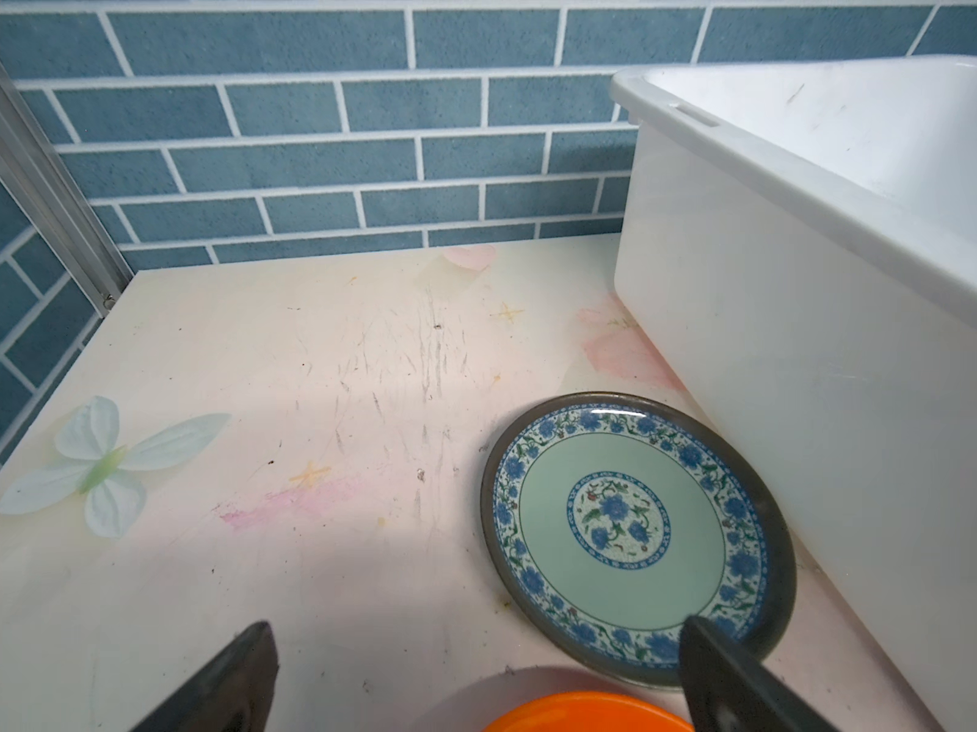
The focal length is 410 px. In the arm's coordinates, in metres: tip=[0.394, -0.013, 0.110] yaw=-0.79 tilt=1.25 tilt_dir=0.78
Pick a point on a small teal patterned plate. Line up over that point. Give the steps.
Small teal patterned plate: at (626, 526)
Where the gripper would land: (468, 728)
Error right in the picture: about 0.084 m
Error up in the picture: about 0.080 m
Picture right, in the arm's axes = (cos(yaw), sin(yaw)) = (cos(-0.79), sin(-0.79)) = (0.704, -0.710)
Picture up, in the arm's axes = (-sin(yaw), cos(yaw)) = (0.710, 0.704)
Move = error right * picture right + error up * picture up = 0.084 * (0.704, -0.710) + 0.080 * (0.710, 0.704) = (0.116, -0.003) m
Target = tip + move = (0.394, -0.013) + (0.116, -0.003) = (0.510, -0.016) m
Length of the move = sqrt(0.116^2 + (-0.003)^2) = 0.116 m
Already lined up (within 0.02 m)? 0.116 >= 0.02, so no
